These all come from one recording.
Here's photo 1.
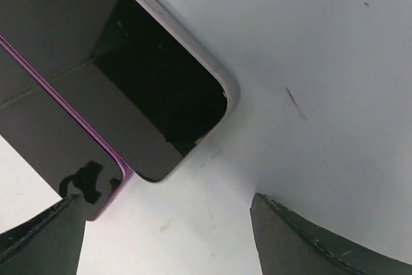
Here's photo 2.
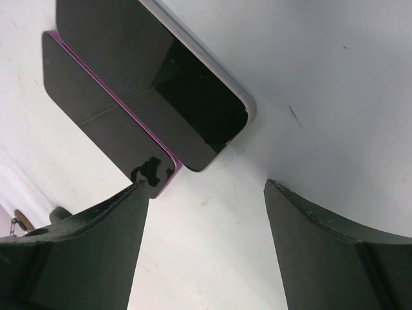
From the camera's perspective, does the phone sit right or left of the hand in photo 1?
left
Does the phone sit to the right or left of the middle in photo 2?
left
